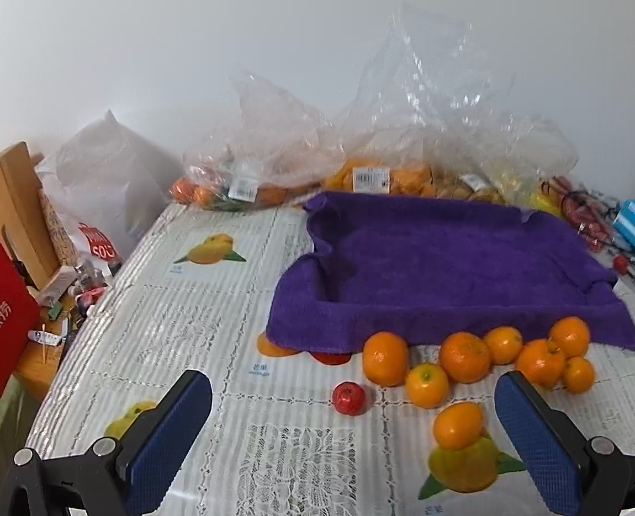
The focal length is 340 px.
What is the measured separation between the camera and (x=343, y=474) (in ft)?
0.619

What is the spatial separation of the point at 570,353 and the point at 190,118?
65.4 centimetres

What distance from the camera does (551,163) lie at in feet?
1.030

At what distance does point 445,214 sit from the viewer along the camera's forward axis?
424mm

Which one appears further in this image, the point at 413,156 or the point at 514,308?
the point at 413,156

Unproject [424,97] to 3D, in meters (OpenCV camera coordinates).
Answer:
(0.105, -0.166, 0.307)

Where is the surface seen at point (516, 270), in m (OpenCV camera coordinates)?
(0.234, 0.012, 0.352)

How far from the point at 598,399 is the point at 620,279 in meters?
0.241

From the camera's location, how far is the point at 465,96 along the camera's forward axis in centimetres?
34.1

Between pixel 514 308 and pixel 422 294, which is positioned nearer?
pixel 514 308

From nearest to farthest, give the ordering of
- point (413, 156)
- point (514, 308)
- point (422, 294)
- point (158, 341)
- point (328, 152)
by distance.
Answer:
1. point (514, 308)
2. point (158, 341)
3. point (422, 294)
4. point (328, 152)
5. point (413, 156)

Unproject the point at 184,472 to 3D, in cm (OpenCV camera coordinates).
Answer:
(-9.7, 14.5, 18.8)

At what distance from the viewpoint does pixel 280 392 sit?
24.6cm

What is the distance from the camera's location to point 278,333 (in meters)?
0.282

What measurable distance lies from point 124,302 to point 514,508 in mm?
400

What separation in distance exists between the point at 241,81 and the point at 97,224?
0.349m

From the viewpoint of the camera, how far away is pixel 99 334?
0.290 metres

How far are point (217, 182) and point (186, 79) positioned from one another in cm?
24.5

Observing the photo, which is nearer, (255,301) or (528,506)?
(528,506)

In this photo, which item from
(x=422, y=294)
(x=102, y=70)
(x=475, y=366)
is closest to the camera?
(x=475, y=366)

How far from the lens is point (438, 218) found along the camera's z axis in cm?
42.6

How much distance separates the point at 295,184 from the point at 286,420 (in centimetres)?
27.9

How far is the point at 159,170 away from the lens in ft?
2.038
